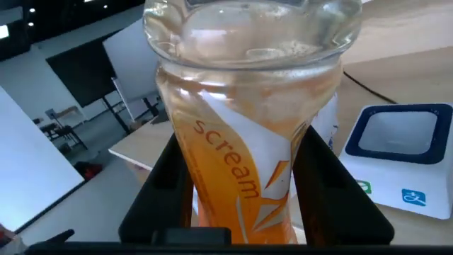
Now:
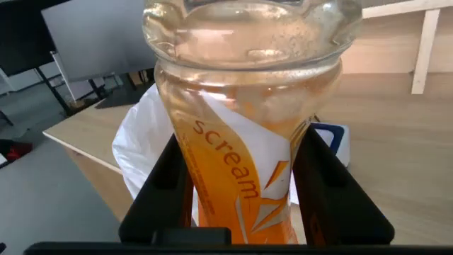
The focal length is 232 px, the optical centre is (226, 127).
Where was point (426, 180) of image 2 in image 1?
out of view
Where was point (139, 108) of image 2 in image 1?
hidden
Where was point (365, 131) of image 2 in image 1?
out of view
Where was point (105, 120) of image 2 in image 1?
[161, 133]
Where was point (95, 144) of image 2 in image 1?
[153, 155]
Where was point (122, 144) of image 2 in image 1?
hidden
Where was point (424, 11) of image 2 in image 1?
out of view
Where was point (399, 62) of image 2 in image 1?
out of view
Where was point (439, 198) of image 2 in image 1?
out of view
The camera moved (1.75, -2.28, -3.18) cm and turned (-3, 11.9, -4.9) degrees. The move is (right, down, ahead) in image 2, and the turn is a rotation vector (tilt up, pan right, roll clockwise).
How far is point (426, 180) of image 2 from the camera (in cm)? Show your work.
Match in image 1: out of view, so can't triangulate
Depth by eye ≈ 29.4 cm
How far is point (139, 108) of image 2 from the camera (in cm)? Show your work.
Match in image 1: hidden, so can't triangulate
Depth by eye ≈ 44.9 cm
